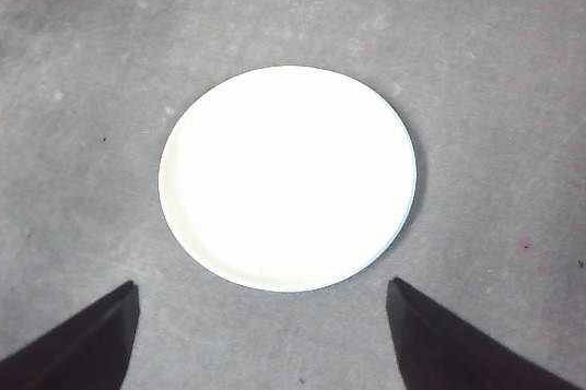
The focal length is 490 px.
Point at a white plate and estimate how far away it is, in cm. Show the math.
Location: (286, 178)
Edge pixels: (159, 178), (417, 178)
Size in the image = 417 - 159 = 258 px
Physical size ≈ 21.6 cm
Distance = focal length × physical size / size in the image = 490 × 21.6 / 258 = 41.0 cm
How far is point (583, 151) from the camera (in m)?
0.392
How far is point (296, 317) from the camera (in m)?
0.378
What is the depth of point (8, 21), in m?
0.568
